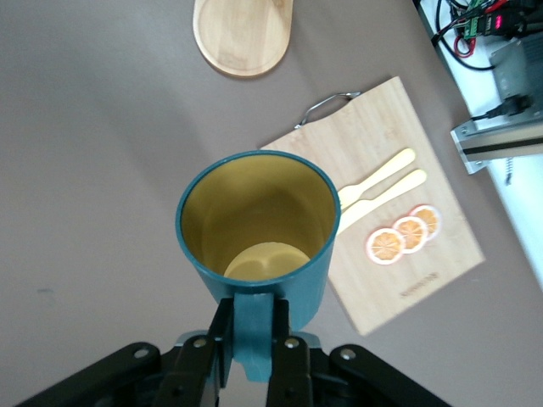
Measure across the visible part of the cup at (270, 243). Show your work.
Real span ~ 10.2 cm
Endpoints: (229, 157), (307, 321)
Span in pixels = sqrt((307 - 229)**2 + (321 - 157)**2) = 182 px
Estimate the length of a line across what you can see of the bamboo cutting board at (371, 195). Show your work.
Real span ~ 32.9 cm
Endpoints: (331, 114), (423, 298)
Span in pixels = sqrt((423 - 331)**2 + (298 - 114)**2) = 206 px
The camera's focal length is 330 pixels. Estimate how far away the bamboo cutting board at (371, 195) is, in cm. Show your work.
Depth = focal length * real span / span in pixels = 330 * 32.9 / 206 = 52.7 cm
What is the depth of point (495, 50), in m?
0.542
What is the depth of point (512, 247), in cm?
55.9
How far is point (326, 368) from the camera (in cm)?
11.1
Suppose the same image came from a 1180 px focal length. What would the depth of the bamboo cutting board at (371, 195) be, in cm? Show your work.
Depth = focal length * real span / span in pixels = 1180 * 32.9 / 206 = 188.5 cm
